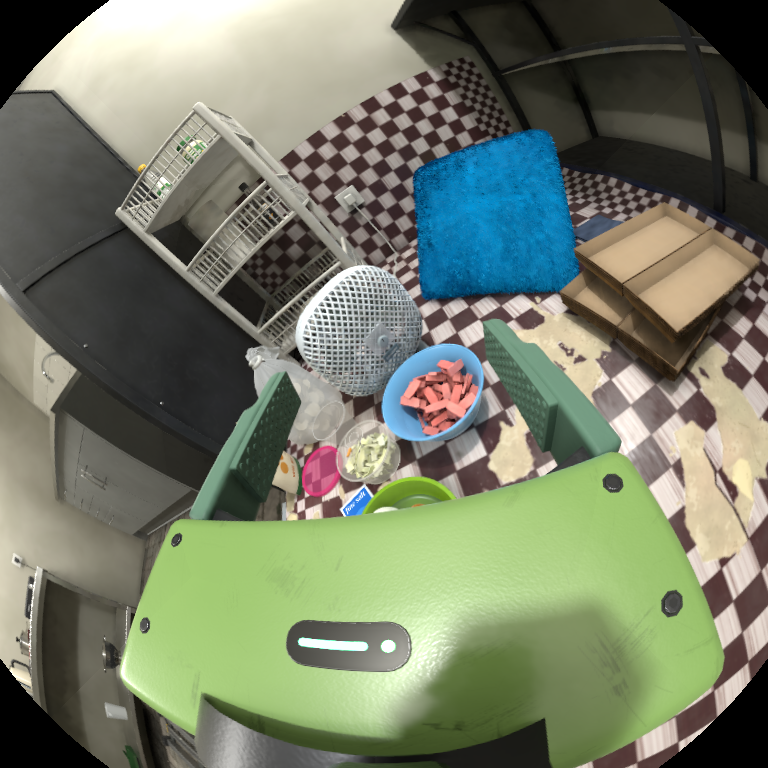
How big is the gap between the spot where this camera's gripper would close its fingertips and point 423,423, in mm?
385

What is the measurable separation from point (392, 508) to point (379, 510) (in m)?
0.02

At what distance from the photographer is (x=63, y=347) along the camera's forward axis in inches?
11.13

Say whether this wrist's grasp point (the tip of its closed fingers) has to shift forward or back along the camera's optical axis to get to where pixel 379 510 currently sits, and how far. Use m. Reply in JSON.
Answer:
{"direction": "forward", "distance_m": 0.289}

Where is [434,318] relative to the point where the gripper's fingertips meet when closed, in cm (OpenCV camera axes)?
(12.9, -15.8, 56.4)

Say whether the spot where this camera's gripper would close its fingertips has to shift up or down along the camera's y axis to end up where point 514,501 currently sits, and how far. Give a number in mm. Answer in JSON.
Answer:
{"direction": "down", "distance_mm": 30}

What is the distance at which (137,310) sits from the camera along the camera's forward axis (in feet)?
1.64

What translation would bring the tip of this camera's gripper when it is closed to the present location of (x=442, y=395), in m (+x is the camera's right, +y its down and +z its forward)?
(0.103, 0.031, 0.352)

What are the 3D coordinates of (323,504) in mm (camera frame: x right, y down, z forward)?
(-132, 263, 574)

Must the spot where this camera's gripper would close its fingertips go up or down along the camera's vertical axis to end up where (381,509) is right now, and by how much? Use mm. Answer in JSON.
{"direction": "down", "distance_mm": 216}

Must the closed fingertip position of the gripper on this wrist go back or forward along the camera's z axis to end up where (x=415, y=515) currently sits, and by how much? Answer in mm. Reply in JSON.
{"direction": "back", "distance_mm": 100}

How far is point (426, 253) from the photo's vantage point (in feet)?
2.29

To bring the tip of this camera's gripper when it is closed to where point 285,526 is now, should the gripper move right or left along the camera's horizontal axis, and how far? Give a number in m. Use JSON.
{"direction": "left", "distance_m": 0.020}

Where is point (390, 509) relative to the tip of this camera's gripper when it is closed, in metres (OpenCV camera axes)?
(0.010, 0.214, 0.286)

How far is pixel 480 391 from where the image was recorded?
408 mm

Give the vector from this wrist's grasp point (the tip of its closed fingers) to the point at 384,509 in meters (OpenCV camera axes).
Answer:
(0.000, 0.215, 0.287)

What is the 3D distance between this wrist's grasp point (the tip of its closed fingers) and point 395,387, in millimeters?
396

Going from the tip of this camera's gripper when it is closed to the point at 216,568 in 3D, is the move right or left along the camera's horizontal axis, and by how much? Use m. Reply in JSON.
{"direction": "left", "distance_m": 0.035}
